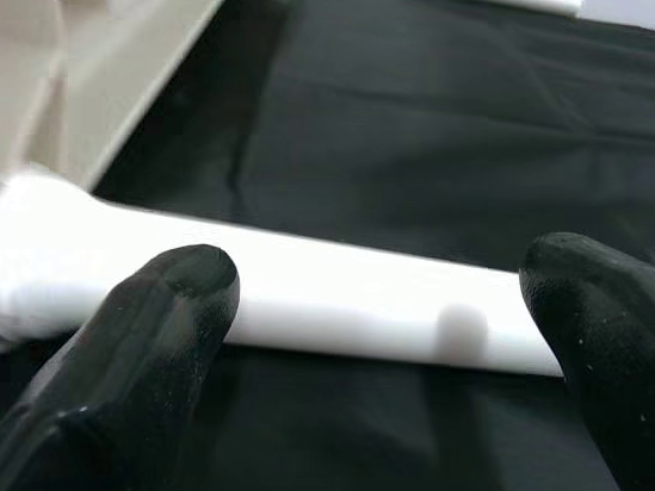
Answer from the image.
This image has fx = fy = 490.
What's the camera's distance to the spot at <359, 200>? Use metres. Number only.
0.218
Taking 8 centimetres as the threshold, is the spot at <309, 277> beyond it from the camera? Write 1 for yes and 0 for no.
1
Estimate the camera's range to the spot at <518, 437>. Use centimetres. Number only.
14.3
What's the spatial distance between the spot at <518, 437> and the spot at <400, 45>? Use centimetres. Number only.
33.0
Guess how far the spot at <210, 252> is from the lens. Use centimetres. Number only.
9.2
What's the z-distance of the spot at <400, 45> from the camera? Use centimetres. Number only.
39.0
